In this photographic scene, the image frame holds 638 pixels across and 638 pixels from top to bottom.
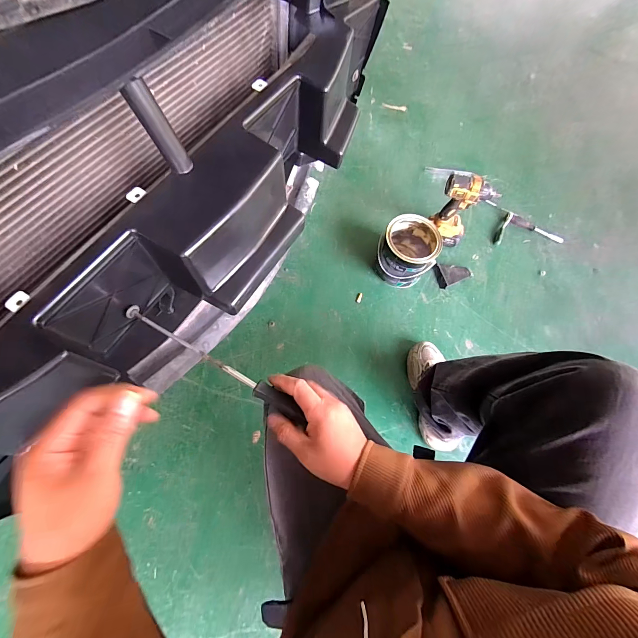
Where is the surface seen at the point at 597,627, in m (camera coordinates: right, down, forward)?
(0.170, 0.188, 0.192)

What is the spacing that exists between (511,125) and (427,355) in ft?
3.672

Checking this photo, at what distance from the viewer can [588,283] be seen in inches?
41.17

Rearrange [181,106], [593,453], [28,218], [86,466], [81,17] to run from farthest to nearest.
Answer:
[181,106], [28,218], [593,453], [81,17], [86,466]

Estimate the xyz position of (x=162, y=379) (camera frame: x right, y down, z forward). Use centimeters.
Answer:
(-31.8, 12.3, 64.2)

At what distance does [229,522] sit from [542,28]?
246.4 centimetres

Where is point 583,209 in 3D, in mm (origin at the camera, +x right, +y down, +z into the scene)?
(935, -388, 1116)

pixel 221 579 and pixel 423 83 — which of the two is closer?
pixel 221 579

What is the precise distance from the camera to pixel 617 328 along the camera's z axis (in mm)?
1003

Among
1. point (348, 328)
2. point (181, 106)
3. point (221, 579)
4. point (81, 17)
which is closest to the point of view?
point (81, 17)

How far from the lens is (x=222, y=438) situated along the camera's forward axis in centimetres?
79.3

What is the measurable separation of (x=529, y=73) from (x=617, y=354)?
1305mm

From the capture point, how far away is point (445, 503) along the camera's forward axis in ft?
1.075

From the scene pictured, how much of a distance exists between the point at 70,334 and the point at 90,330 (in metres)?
0.026

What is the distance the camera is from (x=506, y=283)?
40.42 inches

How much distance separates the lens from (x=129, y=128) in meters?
0.438

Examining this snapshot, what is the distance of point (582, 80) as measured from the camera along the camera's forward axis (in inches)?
54.11

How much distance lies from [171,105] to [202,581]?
3.000ft

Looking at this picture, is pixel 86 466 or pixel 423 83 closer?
pixel 86 466

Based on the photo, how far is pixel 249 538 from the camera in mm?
722

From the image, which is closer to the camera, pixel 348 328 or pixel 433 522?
pixel 433 522

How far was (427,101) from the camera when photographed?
4.217 ft

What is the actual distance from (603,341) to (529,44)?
1495 mm
